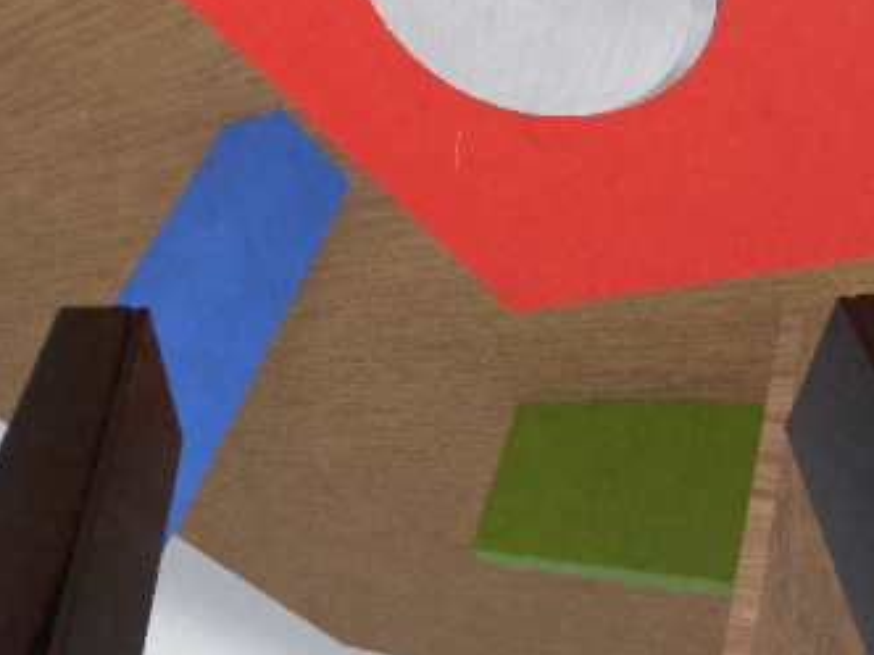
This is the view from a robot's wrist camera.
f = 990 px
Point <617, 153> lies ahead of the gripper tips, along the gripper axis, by 23.1 cm.
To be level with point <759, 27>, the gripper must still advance 20.1 cm.
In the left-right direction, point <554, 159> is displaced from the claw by 5.4 cm to the right.
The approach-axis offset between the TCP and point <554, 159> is 24.3 cm.
